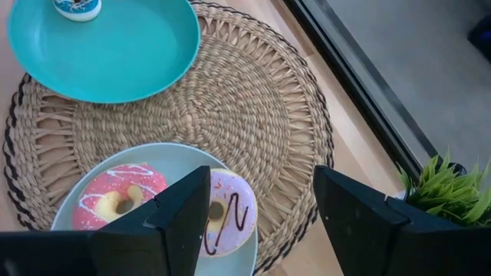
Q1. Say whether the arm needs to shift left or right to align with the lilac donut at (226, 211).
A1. left

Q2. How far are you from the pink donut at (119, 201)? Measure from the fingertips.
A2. 17.6 cm

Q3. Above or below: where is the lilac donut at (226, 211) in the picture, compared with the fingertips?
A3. below

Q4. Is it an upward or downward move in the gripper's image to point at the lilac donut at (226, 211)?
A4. down

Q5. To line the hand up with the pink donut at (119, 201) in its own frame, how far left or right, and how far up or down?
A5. left 12.5 cm; down 7.9 cm

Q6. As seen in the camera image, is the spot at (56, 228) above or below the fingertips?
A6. below

